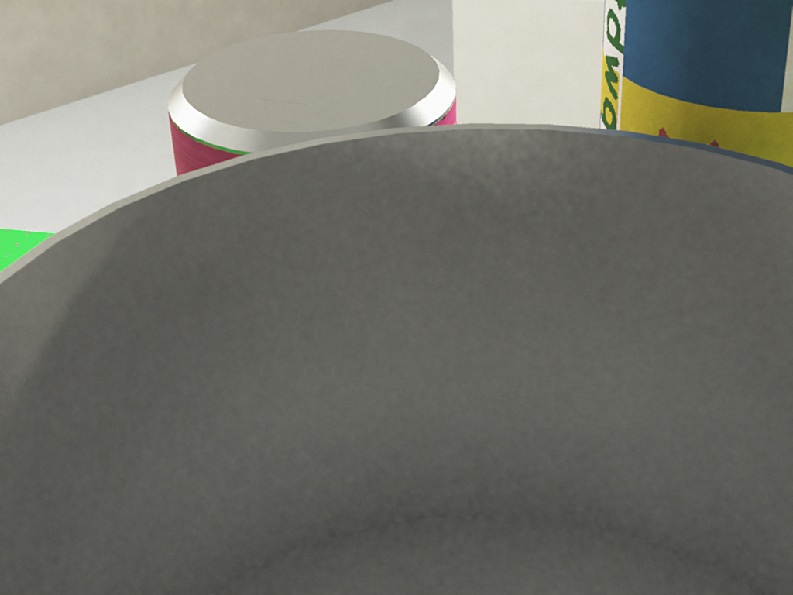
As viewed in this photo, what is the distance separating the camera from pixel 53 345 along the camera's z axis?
11.43 inches

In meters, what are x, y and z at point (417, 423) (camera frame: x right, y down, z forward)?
(0.005, 0.032, 0.363)

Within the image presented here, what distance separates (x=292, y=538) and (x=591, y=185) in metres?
0.12

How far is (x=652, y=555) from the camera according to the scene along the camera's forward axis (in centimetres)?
36.3

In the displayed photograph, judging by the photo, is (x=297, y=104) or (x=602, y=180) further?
(x=297, y=104)

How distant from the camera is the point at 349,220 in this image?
331 millimetres

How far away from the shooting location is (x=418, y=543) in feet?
1.22

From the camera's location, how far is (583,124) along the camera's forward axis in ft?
8.57

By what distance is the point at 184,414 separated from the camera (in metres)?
0.33

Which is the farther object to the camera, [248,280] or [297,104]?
[297,104]

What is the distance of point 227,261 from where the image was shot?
321 mm

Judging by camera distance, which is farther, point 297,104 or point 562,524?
point 562,524

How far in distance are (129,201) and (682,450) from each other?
0.482 feet

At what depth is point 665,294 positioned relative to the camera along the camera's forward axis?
0.33m

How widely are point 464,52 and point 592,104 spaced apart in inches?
9.93

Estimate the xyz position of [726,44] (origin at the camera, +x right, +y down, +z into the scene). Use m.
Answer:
(0.073, -0.056, 0.316)

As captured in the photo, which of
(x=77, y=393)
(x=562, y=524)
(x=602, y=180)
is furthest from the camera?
(x=562, y=524)

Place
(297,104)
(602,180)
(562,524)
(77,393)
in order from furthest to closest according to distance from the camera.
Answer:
(562,524), (297,104), (602,180), (77,393)

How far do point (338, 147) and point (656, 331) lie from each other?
0.09 m

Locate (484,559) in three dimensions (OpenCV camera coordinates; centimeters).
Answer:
(2.2, 6.7, 36.4)

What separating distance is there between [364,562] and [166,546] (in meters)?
0.05

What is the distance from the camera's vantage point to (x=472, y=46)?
8.480 ft
